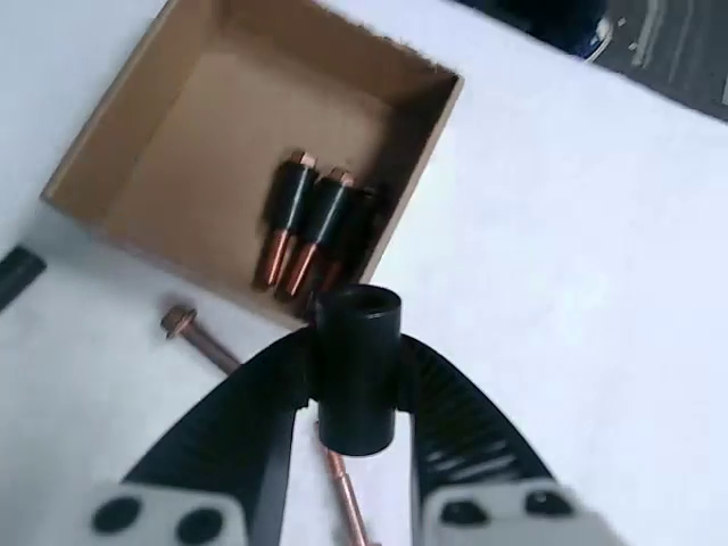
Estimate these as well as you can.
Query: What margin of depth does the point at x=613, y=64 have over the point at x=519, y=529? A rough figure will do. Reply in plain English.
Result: Compared with the point at x=519, y=529, the point at x=613, y=64 is farther from the lens by 1124 mm.
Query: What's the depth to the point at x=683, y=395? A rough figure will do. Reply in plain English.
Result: The depth at the point at x=683, y=395 is 300 mm.
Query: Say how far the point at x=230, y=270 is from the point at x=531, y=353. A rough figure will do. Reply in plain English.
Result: From the point at x=230, y=270 to the point at x=531, y=353 it is 176 mm.
